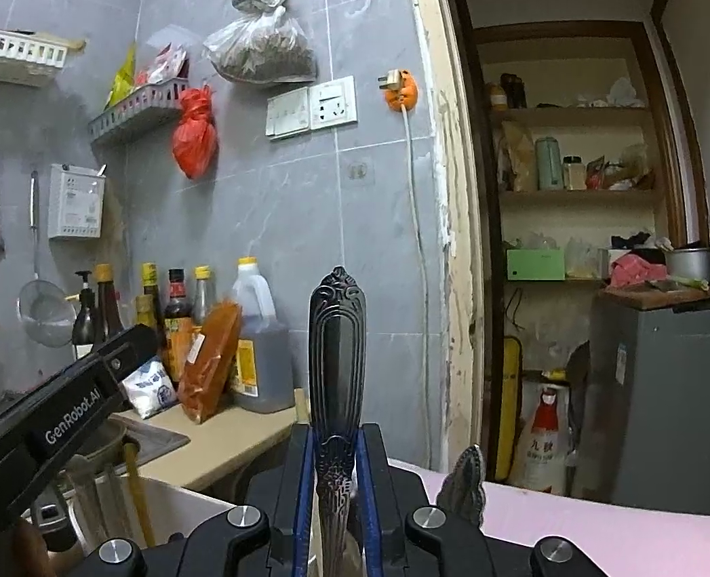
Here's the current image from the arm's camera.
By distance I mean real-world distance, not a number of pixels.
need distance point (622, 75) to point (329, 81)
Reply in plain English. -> Somewhere around 169.8 cm.
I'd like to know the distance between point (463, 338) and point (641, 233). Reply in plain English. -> Best guess: 145.0 cm.
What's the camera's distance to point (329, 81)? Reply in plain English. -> It's about 65.2 cm away.
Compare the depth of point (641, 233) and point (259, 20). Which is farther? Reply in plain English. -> Point (641, 233) is further.
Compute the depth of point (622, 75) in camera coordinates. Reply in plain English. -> I'd say 149.0 cm.
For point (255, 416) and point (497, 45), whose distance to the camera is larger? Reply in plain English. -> point (497, 45)
